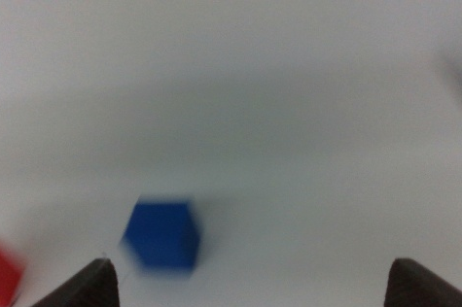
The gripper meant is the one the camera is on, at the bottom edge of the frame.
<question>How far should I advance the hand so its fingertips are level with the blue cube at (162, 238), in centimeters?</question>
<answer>21.9</answer>
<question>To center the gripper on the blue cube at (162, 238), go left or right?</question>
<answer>left</answer>
